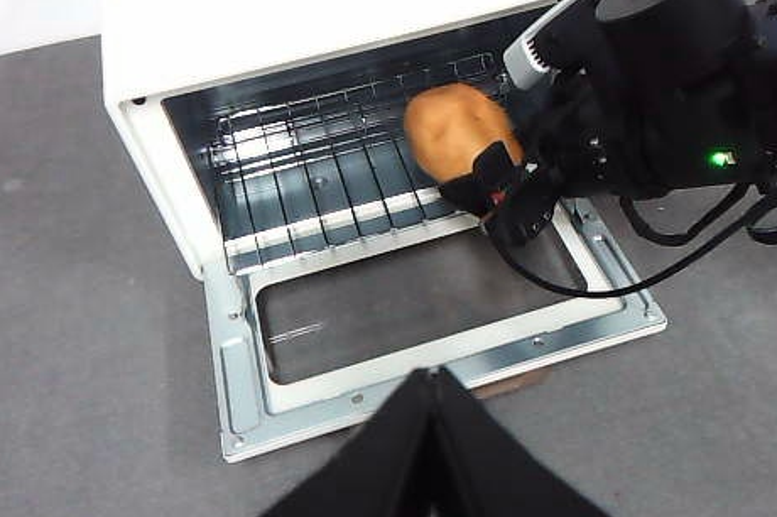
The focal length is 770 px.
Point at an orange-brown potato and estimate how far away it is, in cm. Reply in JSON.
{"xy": [453, 122], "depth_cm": 48.5}
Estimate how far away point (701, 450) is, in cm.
48.6
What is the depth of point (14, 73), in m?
0.798
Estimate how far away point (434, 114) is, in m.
0.492
